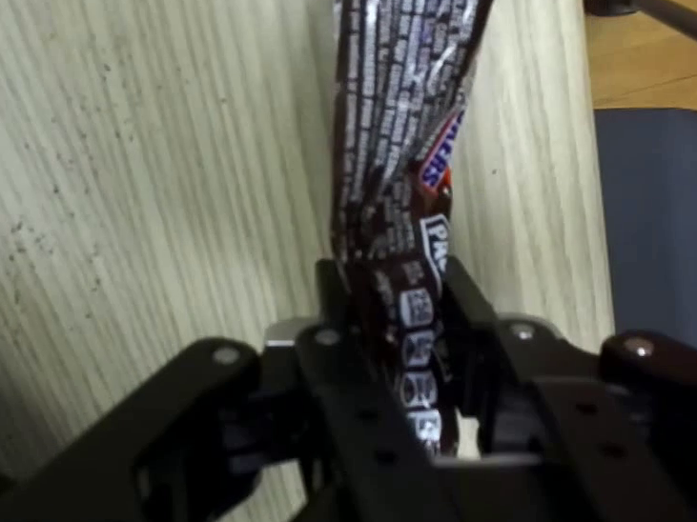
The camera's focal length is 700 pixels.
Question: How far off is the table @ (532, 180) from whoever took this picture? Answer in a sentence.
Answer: Seen from the camera, the table @ (532, 180) lies at a depth of 0.19m.

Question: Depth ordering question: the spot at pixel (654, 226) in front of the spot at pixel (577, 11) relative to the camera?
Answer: No

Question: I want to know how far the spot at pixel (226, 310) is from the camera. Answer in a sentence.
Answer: Looking through the camera, the spot at pixel (226, 310) is about 0.19m away.

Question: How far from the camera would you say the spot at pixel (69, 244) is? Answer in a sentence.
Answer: The image puts the spot at pixel (69, 244) at a depth of 0.17m.

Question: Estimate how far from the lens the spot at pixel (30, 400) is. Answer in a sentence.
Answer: Seen from the camera, the spot at pixel (30, 400) lies at a depth of 0.18m.

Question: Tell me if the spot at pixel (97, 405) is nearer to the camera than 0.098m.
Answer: No

